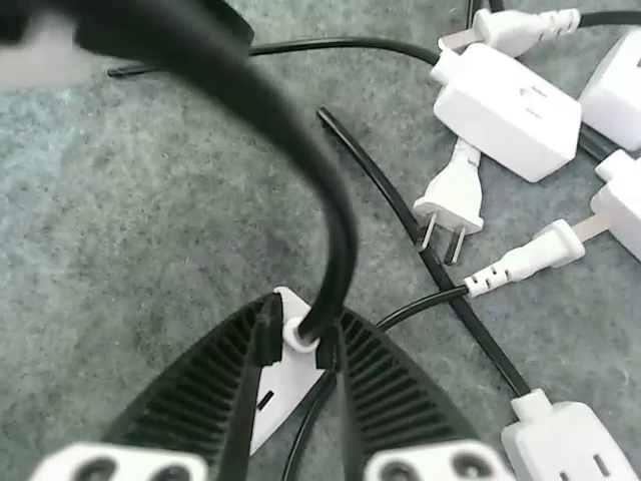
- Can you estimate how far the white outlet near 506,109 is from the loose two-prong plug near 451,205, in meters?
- Best guess: 0.036 m.
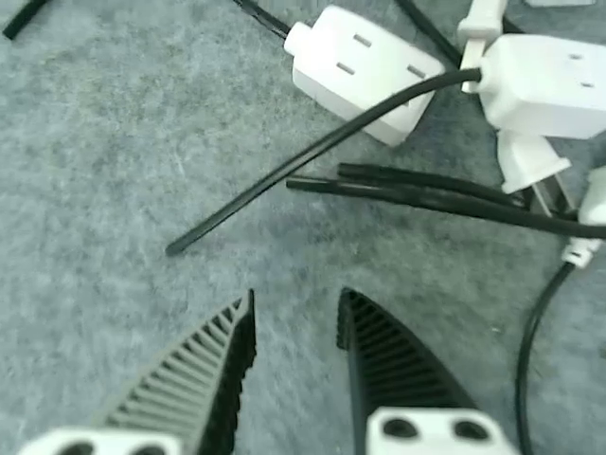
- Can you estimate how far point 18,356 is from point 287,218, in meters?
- Best guess: 0.111 m.
